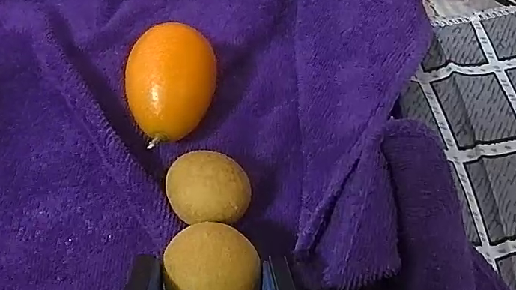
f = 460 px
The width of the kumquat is 3 centimeters.
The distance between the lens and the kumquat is 14 centimeters.
